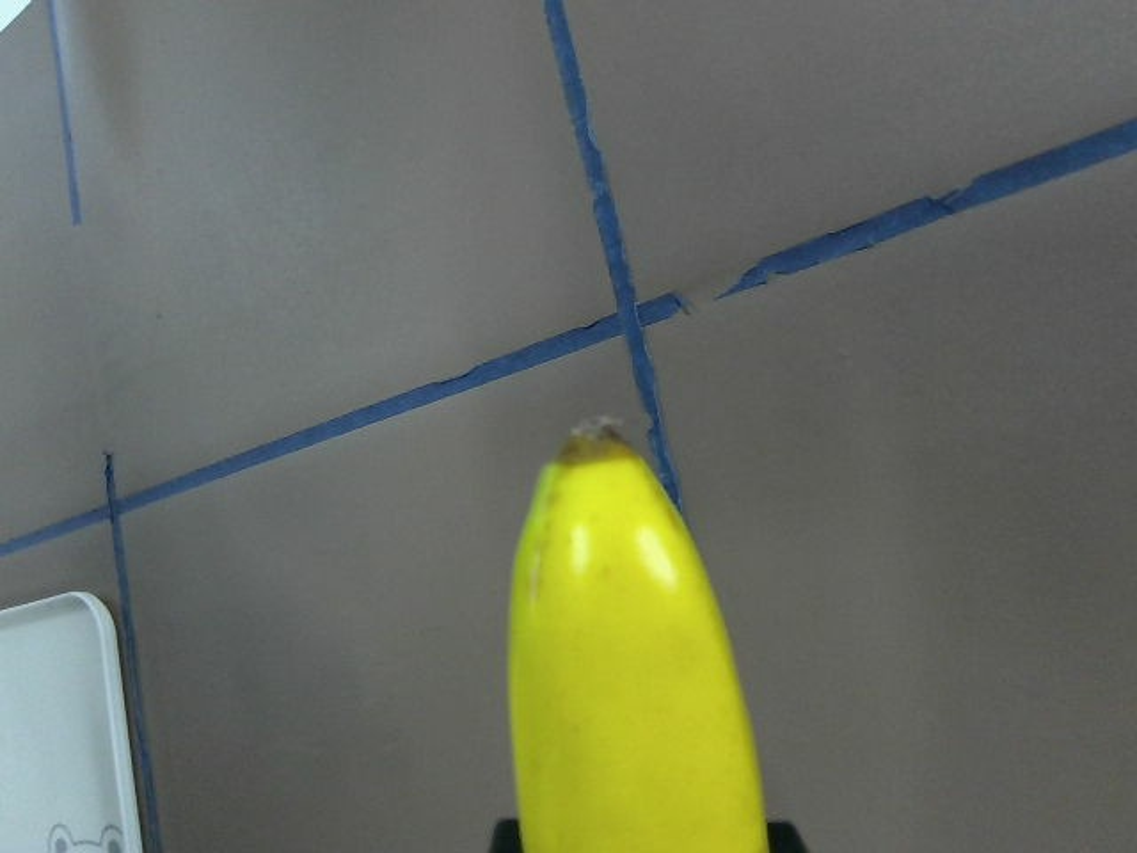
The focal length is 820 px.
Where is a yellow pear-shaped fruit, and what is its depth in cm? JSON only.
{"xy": [633, 738], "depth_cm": 11.7}
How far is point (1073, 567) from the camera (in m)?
0.27
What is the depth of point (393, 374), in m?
0.42
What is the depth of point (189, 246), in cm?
51.1
